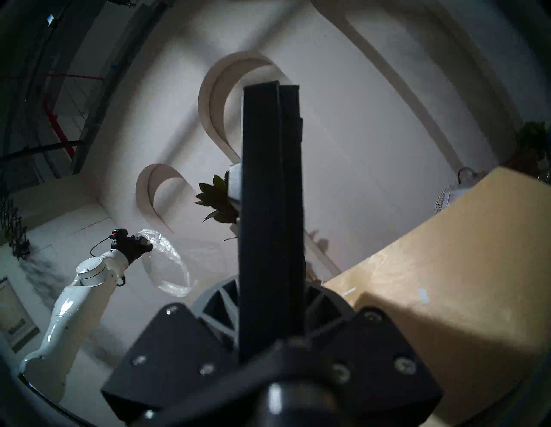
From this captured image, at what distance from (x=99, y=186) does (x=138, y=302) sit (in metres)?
1.49

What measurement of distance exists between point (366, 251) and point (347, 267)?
0.26 m

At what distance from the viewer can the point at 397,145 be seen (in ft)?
4.71

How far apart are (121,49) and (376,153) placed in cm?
258.1

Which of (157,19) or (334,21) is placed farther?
(157,19)

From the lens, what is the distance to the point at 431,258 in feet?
1.43

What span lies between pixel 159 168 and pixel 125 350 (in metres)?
1.87

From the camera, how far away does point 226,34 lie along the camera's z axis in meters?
1.46

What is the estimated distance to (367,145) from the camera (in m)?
1.49

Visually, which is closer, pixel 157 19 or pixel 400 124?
pixel 400 124

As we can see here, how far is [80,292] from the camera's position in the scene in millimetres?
416

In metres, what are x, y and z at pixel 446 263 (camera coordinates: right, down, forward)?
(0.366, 0.106, 0.393)

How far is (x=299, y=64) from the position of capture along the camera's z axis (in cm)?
142.2

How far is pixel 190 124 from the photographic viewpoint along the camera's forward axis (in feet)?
5.87

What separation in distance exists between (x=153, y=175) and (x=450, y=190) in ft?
8.99

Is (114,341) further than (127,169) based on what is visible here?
No

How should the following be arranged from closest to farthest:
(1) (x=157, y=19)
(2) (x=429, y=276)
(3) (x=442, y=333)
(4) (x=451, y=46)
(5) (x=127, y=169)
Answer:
(3) (x=442, y=333) → (2) (x=429, y=276) → (4) (x=451, y=46) → (1) (x=157, y=19) → (5) (x=127, y=169)

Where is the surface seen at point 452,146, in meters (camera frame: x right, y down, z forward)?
(1.453, -0.535, 1.464)

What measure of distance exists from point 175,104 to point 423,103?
6.808ft

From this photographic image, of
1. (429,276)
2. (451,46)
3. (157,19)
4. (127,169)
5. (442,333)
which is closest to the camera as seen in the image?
(442,333)

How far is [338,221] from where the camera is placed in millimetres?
1923

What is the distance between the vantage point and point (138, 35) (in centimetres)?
162.2

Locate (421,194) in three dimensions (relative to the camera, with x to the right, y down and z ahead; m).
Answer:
(1.145, -0.139, 1.499)
